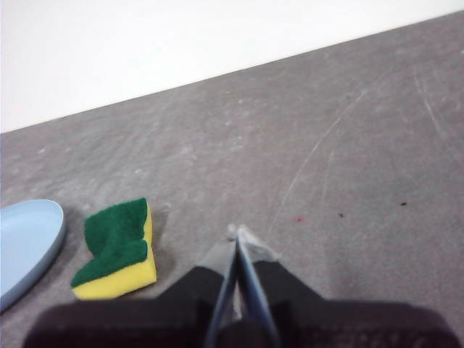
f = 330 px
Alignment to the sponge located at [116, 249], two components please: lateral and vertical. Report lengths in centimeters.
10.7 centimetres to the left, then 9.6 centimetres down.
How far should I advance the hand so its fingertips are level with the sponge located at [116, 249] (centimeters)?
Around 13.1 centimetres.
